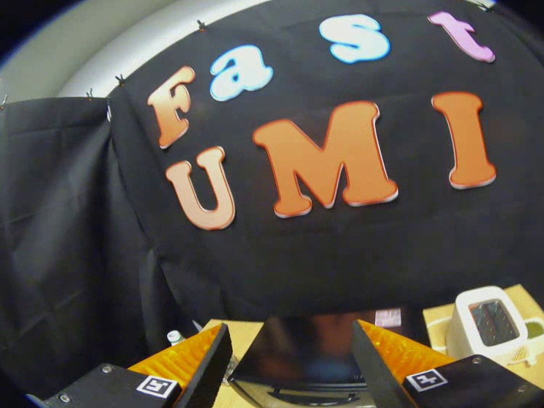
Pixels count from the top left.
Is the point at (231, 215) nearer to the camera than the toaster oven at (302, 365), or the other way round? toaster oven at (302, 365)
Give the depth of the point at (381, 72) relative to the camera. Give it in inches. 19.5
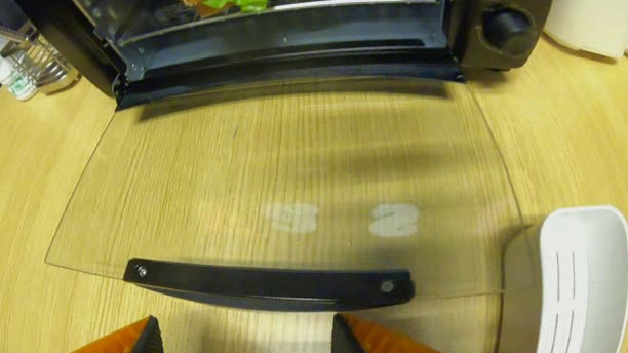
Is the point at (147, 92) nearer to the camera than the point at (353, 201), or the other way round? point at (353, 201)
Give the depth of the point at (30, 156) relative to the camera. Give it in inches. 10.4
